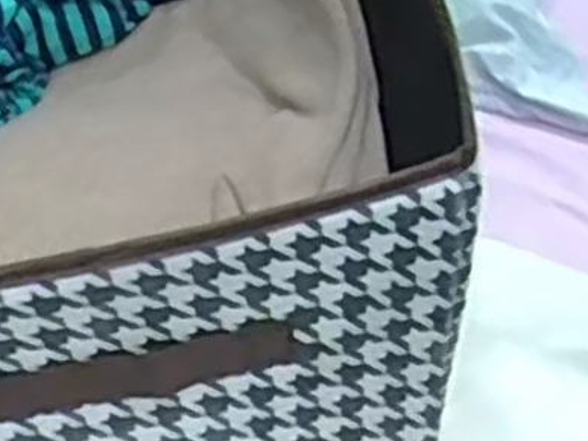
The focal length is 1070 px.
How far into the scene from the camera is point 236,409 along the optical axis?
45.6cm

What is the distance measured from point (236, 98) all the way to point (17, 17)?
0.166 meters

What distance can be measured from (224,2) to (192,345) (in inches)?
12.69

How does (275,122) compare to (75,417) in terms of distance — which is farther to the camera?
(275,122)

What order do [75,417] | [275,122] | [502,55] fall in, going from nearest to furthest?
1. [75,417]
2. [275,122]
3. [502,55]

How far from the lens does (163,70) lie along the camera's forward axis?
2.284 ft

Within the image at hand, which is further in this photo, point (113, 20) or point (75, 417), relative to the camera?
point (113, 20)

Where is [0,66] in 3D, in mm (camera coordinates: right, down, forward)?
(-192, -102, 686)

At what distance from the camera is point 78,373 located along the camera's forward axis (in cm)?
41.5

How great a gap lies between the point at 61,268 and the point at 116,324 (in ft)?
0.127

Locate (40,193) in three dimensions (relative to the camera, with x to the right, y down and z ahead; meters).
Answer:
(-0.147, -0.016, 0.608)

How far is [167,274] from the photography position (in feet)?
1.282

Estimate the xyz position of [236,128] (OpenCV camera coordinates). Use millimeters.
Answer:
(-34, -53, 623)

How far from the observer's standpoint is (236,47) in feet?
2.223

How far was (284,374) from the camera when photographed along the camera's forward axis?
17.77 inches

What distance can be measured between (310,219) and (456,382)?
201 millimetres

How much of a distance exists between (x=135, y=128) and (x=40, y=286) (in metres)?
0.278

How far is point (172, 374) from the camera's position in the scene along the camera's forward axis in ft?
1.413

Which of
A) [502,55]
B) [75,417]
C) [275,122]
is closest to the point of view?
[75,417]

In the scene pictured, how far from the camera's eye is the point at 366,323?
444mm

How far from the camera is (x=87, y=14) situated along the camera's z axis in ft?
2.317

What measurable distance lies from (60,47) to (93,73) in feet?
0.095
